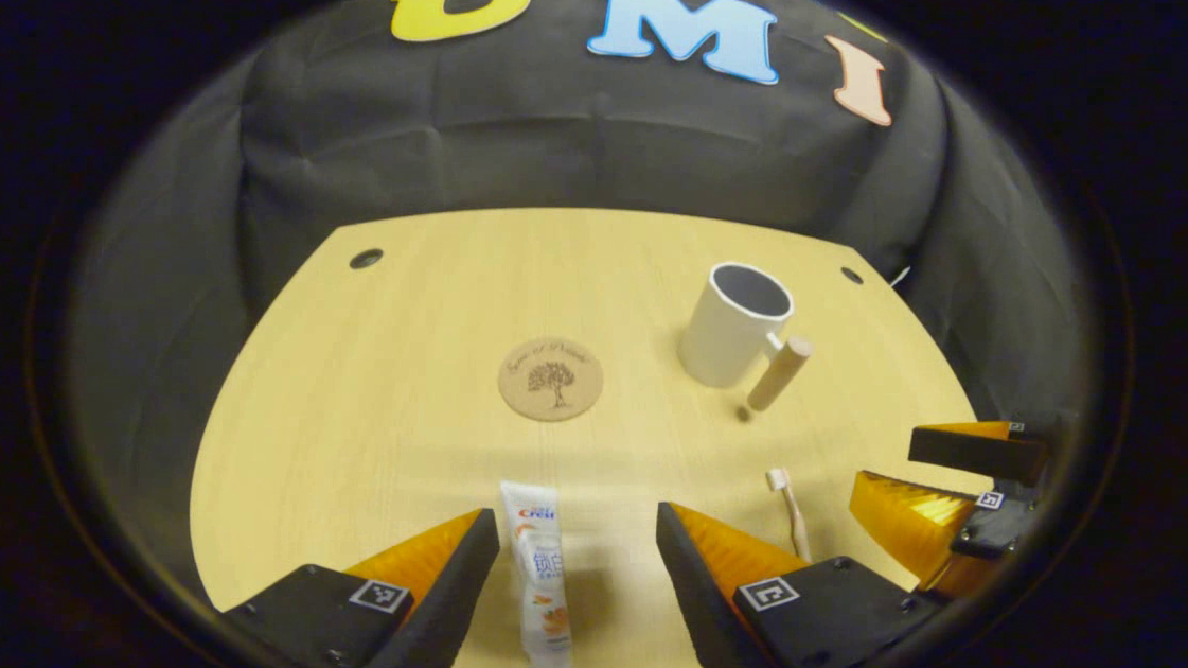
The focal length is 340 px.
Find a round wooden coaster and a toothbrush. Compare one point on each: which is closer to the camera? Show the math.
Round wooden coaster: at (552, 370), depth ≈ 31.5 cm
Toothbrush: at (778, 476), depth ≈ 24.4 cm
Compare the depths: 24.4 < 31.5
Closer: toothbrush
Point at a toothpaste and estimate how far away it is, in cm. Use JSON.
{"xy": [529, 501], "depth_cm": 21.3}
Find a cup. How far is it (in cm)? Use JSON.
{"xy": [722, 317], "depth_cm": 25.8}
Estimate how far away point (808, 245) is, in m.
0.58
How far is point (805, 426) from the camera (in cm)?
28.3
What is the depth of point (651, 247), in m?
0.50
